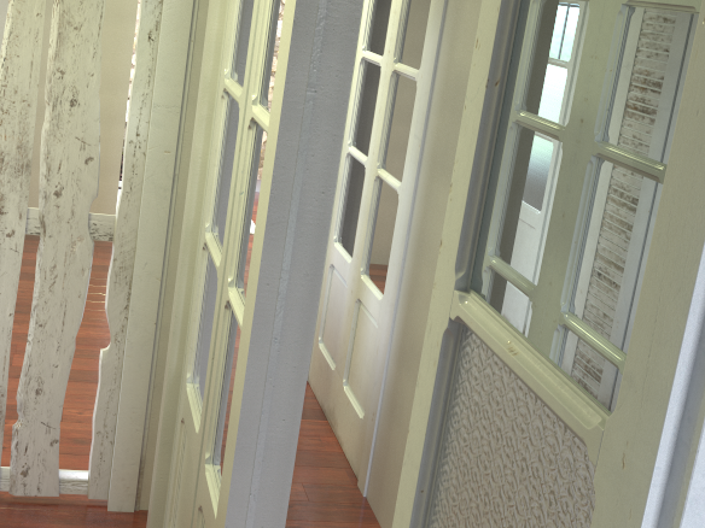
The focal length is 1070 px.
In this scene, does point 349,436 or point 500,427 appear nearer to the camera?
point 500,427

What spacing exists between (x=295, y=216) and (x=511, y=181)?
83 centimetres

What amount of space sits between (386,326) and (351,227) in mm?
1120

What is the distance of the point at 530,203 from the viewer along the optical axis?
110 centimetres

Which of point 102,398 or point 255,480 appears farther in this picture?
point 102,398

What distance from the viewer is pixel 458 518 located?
1222mm

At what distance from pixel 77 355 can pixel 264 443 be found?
328 centimetres

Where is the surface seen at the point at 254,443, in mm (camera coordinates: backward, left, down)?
(-2046, 188, 339)

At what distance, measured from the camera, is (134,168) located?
3506 millimetres

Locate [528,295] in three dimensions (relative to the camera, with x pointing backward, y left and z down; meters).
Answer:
(-1.09, -0.17, 0.03)

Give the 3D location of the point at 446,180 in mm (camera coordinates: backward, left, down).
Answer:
(-3626, -312, -283)

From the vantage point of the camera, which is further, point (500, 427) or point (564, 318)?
point (500, 427)

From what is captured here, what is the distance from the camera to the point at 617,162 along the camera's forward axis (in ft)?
3.07

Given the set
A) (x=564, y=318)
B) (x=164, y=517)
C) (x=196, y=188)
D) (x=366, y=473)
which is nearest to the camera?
(x=564, y=318)

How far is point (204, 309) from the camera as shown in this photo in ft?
10.0

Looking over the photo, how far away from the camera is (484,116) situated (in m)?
1.20

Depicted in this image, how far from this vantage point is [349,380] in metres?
4.62

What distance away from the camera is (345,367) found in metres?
4.66

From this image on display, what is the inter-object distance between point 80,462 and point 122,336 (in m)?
0.71

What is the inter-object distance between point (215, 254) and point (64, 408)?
2031 mm

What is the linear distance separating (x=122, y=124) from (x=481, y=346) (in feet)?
19.8

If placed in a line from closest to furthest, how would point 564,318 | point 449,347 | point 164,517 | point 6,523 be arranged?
1. point 564,318
2. point 449,347
3. point 164,517
4. point 6,523

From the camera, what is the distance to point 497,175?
118cm
